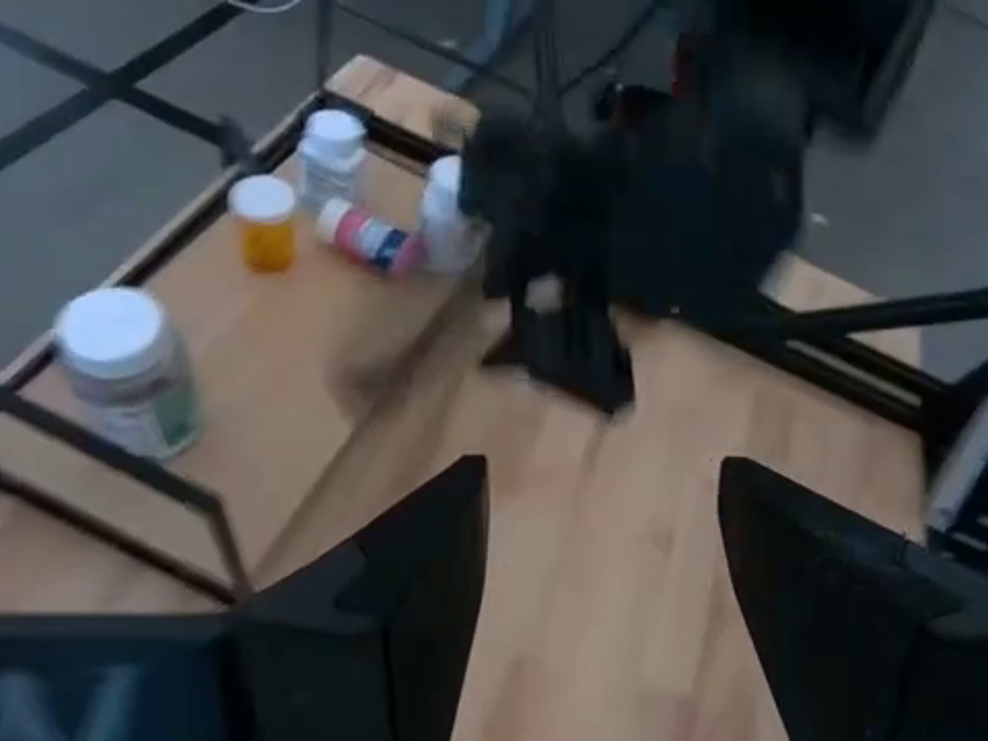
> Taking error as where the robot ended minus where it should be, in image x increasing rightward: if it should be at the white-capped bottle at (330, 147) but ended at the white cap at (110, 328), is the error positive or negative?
negative
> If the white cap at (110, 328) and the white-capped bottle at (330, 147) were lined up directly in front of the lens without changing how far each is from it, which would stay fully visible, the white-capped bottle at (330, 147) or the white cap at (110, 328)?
the white cap
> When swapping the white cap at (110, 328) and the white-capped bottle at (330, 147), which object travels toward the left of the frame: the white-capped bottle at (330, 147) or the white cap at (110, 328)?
the white-capped bottle
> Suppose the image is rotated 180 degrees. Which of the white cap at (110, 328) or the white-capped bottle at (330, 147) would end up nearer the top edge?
the white cap
